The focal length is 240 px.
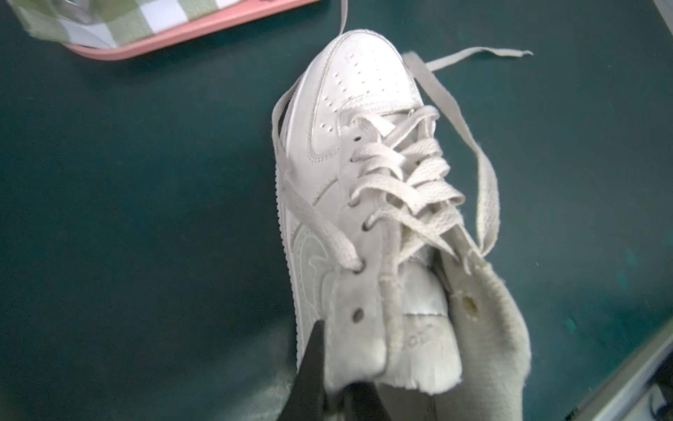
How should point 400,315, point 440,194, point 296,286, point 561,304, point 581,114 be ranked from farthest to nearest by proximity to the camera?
point 581,114 > point 561,304 > point 296,286 > point 440,194 > point 400,315

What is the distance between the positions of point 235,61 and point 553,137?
312 mm

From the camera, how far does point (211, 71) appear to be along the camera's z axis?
174 mm

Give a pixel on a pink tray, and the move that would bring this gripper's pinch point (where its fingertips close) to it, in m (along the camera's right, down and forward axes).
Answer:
[164,39], offset (-0.116, -0.157, 0.065)

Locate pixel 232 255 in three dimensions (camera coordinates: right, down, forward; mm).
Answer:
(-68, 31, 156)

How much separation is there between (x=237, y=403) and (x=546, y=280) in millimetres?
263

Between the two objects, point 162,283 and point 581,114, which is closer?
point 162,283

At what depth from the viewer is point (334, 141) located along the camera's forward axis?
0.127 m

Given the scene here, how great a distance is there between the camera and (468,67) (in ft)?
0.767

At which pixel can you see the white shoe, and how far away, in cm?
(363,109), 13.3 cm

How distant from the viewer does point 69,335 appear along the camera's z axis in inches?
5.12

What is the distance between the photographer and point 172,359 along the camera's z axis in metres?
0.139

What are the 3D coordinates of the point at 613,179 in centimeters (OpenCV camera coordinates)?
(30.3, -2.7, 25.4)

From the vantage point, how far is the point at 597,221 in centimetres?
23.7

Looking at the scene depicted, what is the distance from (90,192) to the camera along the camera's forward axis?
0.144 meters

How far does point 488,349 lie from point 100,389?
193 millimetres

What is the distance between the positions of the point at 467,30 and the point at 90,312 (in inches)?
14.70

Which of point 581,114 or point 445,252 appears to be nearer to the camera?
point 445,252

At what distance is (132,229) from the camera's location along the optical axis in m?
0.146
